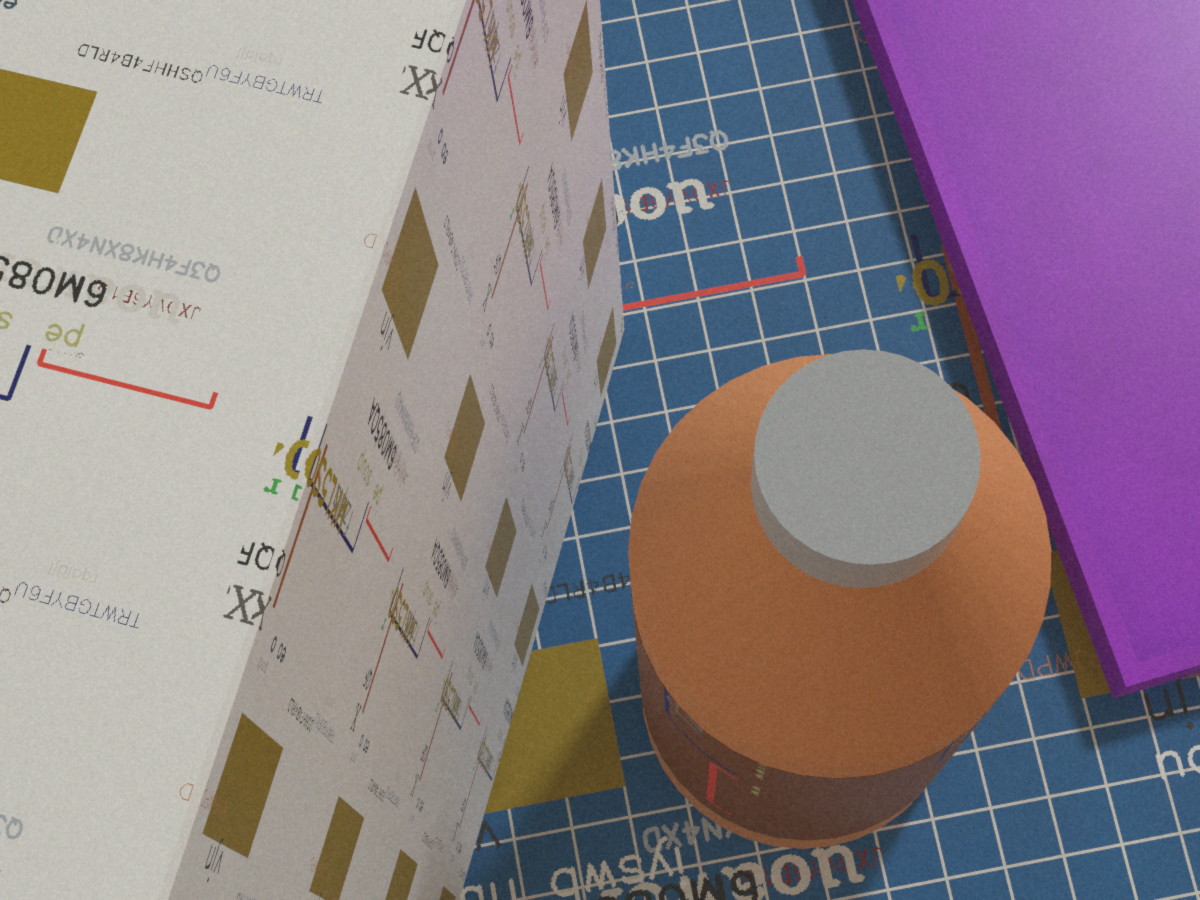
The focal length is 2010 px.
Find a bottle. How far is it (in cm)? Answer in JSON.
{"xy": [829, 592], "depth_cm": 28.2}
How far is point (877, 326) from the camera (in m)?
0.448
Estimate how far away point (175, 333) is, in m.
0.216
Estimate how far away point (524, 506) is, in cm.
36.7
